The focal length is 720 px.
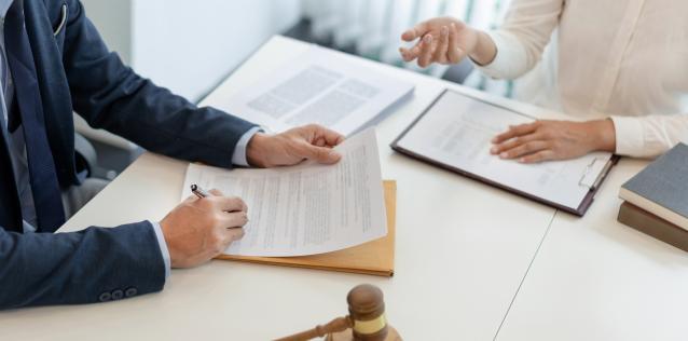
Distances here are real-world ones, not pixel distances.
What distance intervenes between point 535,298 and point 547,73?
83cm

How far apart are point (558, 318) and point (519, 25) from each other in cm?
82

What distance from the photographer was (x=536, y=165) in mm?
1361

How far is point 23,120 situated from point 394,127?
0.68 m

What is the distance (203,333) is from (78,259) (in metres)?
0.20

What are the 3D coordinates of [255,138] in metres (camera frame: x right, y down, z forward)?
(-0.16, -0.06, 1.29)

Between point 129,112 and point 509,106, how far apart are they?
78cm

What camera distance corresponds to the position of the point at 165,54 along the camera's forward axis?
8.00 ft

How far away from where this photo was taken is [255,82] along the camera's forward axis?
5.07 ft

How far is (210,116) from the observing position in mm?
1323

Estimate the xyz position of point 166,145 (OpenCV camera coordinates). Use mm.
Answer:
(-321, -46, 1311)

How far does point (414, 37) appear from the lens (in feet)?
4.62

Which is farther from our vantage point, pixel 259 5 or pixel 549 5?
pixel 259 5

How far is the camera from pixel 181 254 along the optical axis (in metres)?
1.06

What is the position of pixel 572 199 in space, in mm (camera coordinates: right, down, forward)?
(402, 50, 1276)

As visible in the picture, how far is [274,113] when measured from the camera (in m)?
1.45

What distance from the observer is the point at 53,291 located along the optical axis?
984 mm

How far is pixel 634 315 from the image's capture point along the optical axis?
1.08m

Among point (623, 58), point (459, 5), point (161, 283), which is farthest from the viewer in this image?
point (459, 5)

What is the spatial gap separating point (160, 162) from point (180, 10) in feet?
4.13

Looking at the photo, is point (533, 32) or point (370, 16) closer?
point (533, 32)

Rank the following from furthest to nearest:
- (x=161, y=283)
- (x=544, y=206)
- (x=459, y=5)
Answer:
(x=459, y=5) → (x=544, y=206) → (x=161, y=283)

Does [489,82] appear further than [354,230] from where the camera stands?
Yes
